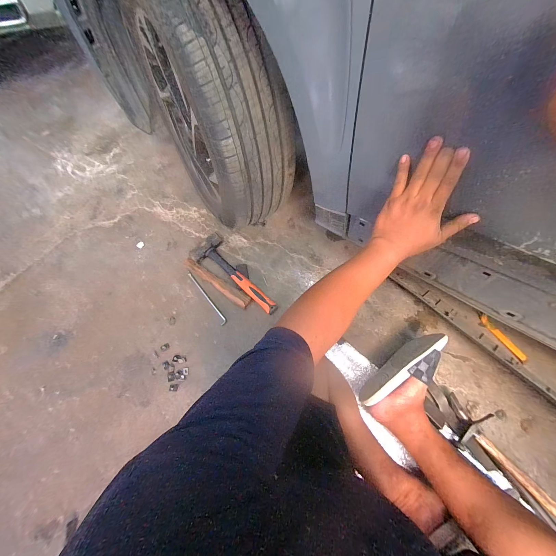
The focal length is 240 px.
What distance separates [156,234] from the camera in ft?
3.28

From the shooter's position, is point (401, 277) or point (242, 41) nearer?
point (242, 41)

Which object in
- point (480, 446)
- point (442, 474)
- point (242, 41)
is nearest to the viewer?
point (242, 41)

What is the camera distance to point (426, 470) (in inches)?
21.24

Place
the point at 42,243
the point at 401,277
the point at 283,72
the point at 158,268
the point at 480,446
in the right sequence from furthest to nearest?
the point at 42,243, the point at 158,268, the point at 401,277, the point at 480,446, the point at 283,72

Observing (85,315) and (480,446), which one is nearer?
(480,446)

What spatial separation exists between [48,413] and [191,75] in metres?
0.93

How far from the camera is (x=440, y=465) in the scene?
0.53m

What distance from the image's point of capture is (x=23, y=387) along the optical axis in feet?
2.37

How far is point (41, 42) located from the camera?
1.49 meters

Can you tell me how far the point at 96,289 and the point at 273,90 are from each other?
0.88 meters

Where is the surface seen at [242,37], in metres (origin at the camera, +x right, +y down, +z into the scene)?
(-0.068, -0.459, 0.458)

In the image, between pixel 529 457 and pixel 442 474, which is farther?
pixel 529 457

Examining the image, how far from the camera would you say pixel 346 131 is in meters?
0.43

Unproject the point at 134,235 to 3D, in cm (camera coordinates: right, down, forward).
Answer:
(-60.1, -18.0, 100.6)

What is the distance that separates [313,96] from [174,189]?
887 mm

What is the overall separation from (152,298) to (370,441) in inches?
31.76

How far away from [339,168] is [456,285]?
1.329 feet

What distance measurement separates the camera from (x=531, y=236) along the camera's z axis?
0.38 metres

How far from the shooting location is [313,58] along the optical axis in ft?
1.21

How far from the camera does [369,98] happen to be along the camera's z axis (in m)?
0.36

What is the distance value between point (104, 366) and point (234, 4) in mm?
976

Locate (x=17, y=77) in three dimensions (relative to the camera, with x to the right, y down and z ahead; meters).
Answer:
(-1.812, -1.390, 1.667)
